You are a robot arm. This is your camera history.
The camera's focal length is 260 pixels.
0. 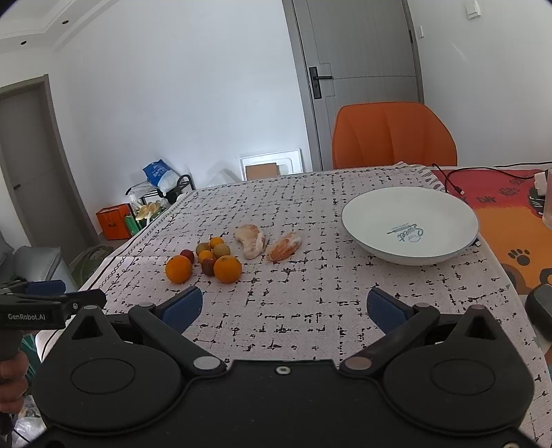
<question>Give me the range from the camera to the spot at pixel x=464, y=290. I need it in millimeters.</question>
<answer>242 millimeters</answer>
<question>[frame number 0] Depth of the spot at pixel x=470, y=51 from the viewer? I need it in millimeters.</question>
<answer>738 millimeters</answer>
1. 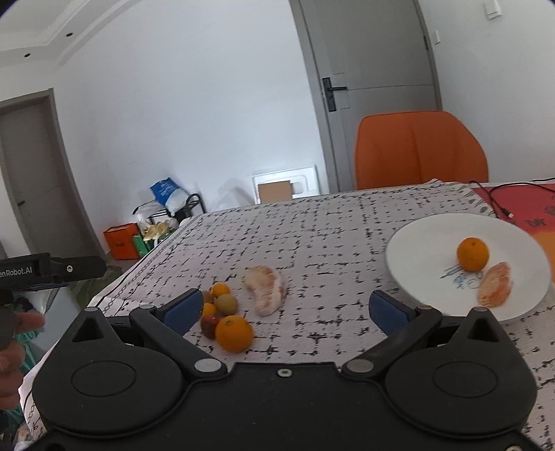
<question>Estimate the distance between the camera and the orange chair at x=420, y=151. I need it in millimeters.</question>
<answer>756 millimeters</answer>
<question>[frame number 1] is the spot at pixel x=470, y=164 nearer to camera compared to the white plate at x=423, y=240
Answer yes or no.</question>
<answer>No</answer>
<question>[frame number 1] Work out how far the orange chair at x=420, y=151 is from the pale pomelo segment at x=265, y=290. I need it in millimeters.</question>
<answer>734 millimeters</answer>
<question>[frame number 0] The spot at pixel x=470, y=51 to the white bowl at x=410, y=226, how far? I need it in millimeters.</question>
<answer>1123 millimeters</answer>
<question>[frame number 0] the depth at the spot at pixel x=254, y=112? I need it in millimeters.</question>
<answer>1760 millimeters</answer>
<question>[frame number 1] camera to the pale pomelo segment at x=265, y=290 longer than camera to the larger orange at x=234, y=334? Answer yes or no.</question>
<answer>Yes</answer>
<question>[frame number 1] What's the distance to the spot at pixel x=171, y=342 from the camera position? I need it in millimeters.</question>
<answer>64 millimeters</answer>
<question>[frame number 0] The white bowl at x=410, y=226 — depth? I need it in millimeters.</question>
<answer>371 millimeters</answer>
